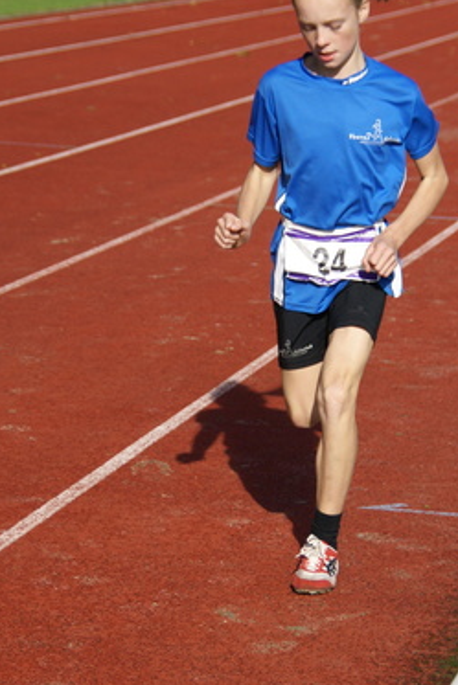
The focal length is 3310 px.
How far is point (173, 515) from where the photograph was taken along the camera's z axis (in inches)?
481

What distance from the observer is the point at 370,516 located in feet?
40.1

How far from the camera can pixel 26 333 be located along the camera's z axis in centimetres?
1736

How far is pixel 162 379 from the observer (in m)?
15.7

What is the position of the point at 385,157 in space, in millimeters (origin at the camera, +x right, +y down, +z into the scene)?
(495, -588, 10479)

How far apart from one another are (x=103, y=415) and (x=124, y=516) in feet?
7.94

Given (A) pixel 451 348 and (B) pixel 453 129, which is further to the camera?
(B) pixel 453 129

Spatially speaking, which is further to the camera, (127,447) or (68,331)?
(68,331)

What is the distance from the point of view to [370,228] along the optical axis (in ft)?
34.6

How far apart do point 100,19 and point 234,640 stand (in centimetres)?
4099

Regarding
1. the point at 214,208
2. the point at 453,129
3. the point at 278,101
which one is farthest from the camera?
the point at 453,129

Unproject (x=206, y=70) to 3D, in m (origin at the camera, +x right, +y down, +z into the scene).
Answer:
(-0.26, -3.27, 39.90)

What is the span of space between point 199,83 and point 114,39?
7.81 metres

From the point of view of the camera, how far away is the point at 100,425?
46.9ft

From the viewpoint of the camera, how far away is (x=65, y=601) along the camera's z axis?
10.6 m

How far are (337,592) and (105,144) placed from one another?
18.9 m

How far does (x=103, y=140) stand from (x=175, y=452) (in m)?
16.4

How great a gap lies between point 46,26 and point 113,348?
3166 centimetres

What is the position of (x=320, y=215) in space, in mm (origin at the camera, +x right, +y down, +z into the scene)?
(292, -403, 10515)

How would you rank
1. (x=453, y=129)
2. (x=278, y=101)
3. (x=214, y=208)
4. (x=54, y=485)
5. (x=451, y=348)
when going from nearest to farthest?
(x=278, y=101)
(x=54, y=485)
(x=451, y=348)
(x=214, y=208)
(x=453, y=129)

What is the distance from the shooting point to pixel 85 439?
13.9m

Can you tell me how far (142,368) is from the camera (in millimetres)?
16057

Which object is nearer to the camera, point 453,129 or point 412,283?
point 412,283
